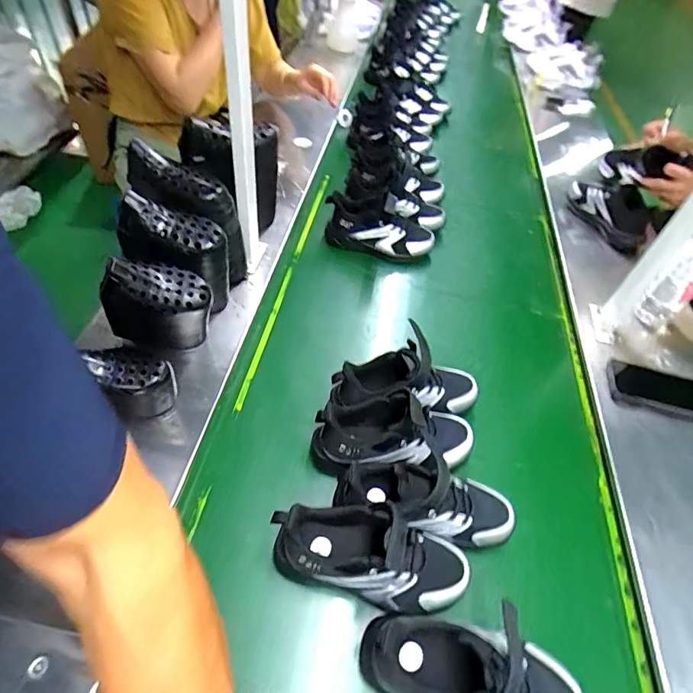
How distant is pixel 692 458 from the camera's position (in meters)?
0.643

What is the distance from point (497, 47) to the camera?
168.5 cm

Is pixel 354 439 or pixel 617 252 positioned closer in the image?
pixel 354 439

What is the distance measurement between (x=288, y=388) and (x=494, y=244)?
55.8 cm

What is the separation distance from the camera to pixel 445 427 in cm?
62.6

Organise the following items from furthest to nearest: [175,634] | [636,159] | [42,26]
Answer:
[42,26]
[636,159]
[175,634]

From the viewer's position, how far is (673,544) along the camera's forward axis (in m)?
0.576

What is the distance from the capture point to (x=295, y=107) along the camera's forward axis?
114.6cm

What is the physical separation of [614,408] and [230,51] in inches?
29.63

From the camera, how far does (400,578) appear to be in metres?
0.482

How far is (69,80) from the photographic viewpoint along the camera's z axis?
188.6 cm

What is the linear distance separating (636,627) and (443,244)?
2.348 ft

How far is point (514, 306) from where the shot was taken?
85.5 cm

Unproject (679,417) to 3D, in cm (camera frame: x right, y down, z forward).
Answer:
(51.3, 11.0, 68.4)

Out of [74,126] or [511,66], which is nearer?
[511,66]

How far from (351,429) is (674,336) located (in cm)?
63.7

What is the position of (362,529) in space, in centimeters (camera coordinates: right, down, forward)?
(1.9, 21.8, 53.0)

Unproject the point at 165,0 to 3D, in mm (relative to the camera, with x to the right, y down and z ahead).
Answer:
(-380, -729, 935)

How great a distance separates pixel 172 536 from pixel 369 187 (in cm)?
86.8

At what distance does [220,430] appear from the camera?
0.646m

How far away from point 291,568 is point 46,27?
2639 millimetres

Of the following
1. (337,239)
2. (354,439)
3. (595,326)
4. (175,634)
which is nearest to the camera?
(175,634)

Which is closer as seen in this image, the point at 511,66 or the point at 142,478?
the point at 142,478
